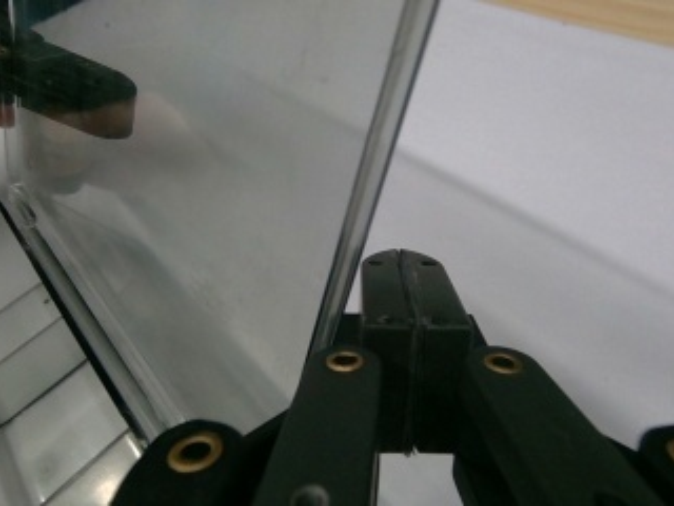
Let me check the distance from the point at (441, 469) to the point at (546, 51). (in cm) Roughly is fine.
About 23 cm
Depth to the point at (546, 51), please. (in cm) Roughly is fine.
About 25 cm
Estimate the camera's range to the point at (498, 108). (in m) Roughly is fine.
About 0.23 m
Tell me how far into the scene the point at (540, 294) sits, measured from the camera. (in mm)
About 164 mm
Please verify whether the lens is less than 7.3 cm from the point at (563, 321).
No
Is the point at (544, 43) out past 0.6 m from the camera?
No
